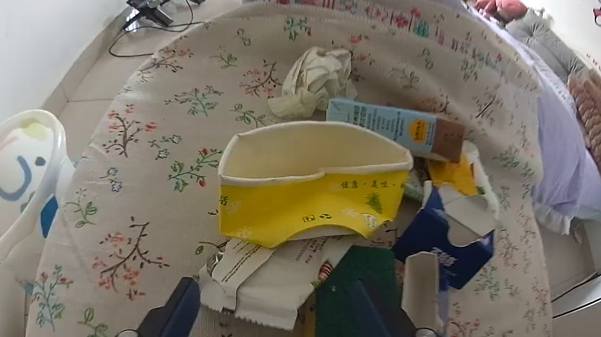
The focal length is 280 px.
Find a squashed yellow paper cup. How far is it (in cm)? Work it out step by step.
Pixel: (308, 187)
Endpoints: (307, 120), (319, 228)
Size in the image = √((319 − 307)² + (228 − 120)²) = 109 px
Real size ≈ 6.1 cm
Depth = focal length × real size ÷ size in the image = 280 × 6.1 ÷ 109 = 15.7 cm
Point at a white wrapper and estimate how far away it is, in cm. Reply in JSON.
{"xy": [259, 288], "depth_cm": 14.8}
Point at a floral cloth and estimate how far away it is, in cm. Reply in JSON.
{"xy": [131, 187], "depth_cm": 19.0}
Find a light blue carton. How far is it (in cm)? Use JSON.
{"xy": [392, 123], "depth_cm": 20.0}
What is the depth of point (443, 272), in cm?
19.2
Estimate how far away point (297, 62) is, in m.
0.24
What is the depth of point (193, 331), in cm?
15.8
